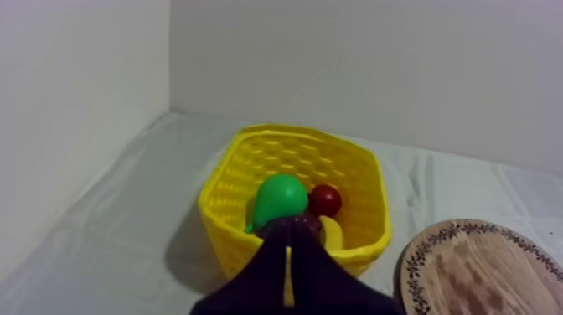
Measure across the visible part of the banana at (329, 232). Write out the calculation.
Real size ≈ 2.7 cm
Endpoints: (320, 234), (342, 231)
Apparent size = √((342 − 320)² + (234 − 231)²) = 22 px
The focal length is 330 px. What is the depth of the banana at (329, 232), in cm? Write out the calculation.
Depth = focal length × real size / apparent size = 330 × 2.7 / 22 = 40.5 cm
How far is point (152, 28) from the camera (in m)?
0.589
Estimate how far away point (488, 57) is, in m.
0.581
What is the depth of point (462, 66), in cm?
60.3
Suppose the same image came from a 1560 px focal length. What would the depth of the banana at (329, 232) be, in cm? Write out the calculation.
Depth = focal length × real size / apparent size = 1560 × 2.7 / 22 = 191.5 cm
